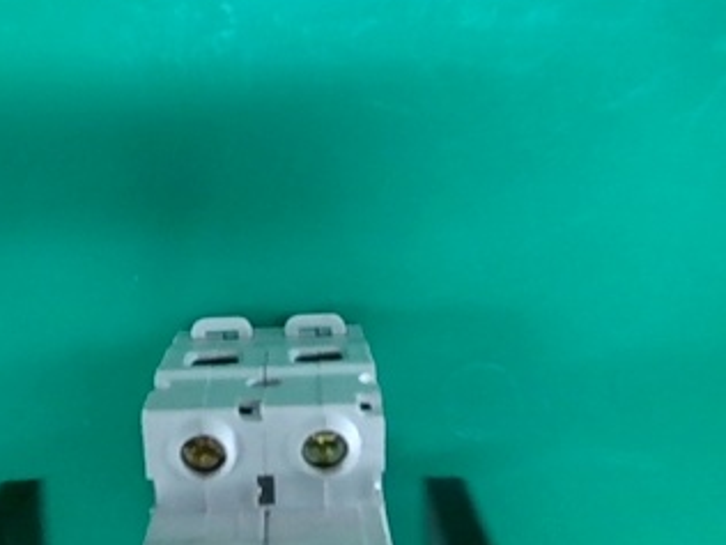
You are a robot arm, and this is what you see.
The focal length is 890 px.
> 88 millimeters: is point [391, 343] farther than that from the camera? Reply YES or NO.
YES
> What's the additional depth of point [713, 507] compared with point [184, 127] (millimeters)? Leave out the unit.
28
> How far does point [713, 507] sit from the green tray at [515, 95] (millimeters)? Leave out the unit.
92
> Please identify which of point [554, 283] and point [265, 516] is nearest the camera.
point [265, 516]
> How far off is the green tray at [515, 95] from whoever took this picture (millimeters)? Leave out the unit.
162
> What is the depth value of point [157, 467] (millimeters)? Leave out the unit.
130
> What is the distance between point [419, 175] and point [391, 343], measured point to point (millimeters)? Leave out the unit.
33
